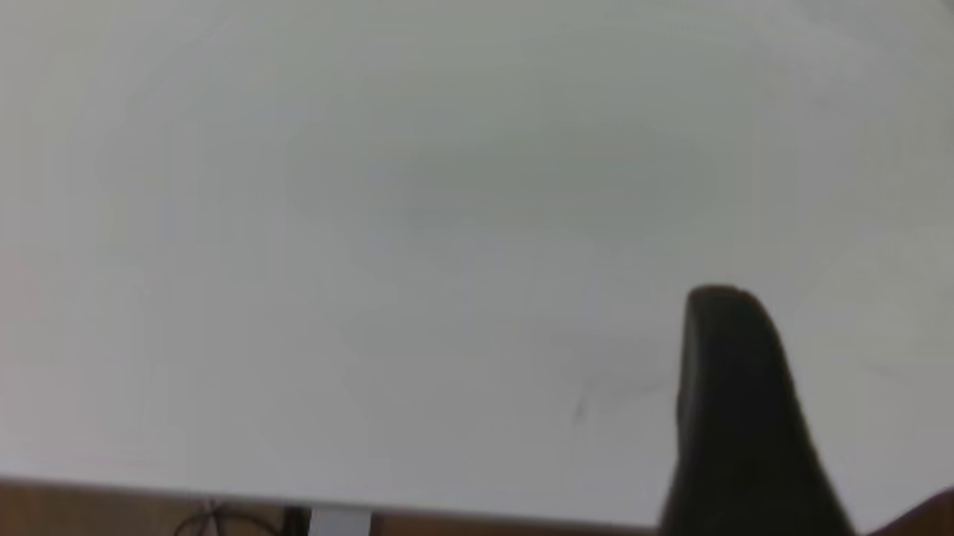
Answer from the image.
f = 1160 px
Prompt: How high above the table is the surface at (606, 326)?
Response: Measured up from the table, the surface at (606, 326) is at 0.000 metres.

